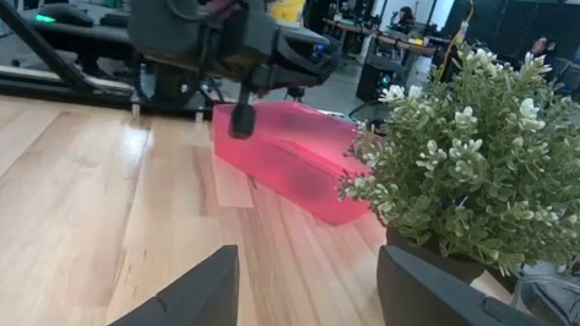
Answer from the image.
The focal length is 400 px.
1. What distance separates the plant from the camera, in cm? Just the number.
23.1
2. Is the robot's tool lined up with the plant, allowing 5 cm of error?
no
